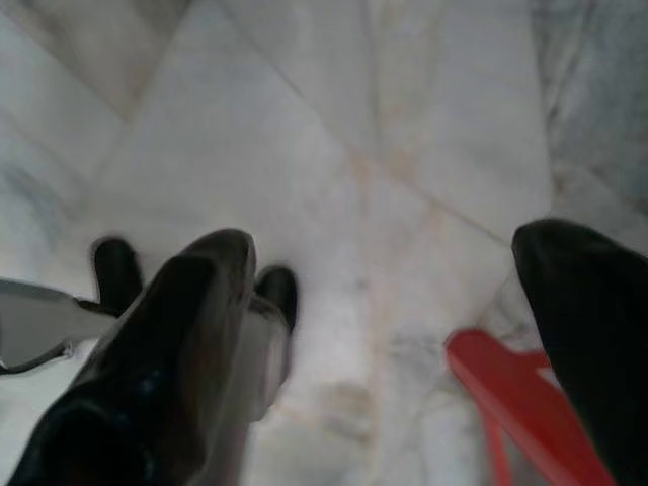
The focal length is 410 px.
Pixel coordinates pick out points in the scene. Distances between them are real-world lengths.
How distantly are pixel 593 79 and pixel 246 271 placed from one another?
0.721 meters

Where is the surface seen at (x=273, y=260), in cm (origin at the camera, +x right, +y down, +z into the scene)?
(-7.9, 4.1, 65.1)

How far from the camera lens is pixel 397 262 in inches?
25.57

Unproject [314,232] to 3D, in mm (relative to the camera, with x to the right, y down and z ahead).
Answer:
(-15, -4, 645)

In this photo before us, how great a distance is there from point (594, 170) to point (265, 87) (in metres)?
0.526

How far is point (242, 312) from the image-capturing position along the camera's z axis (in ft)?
0.283

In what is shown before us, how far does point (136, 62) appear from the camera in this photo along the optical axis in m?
0.623

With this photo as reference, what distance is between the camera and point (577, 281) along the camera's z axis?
7.3 cm

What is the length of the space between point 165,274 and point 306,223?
567 millimetres

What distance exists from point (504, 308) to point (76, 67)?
77.1 centimetres

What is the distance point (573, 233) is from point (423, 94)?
1.936 ft

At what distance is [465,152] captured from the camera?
24.91 inches

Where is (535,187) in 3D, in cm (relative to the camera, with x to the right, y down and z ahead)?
(33.1, -7.3, 63.8)

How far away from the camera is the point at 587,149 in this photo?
2.072 ft

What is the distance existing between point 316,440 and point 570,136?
63.0 cm

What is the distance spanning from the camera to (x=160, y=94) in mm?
628

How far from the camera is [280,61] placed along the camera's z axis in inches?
24.47

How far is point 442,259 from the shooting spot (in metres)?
0.649
